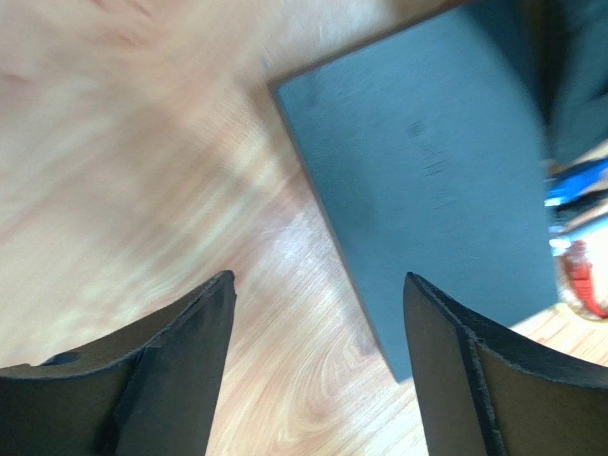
Input: Does reaching the switch at 424,180 mean moving the hand left or right?
Output: right
Input: The switch at 424,180: still ahead of the fingertips after they advance 20 mm in the direction they face? True or false?
Output: true
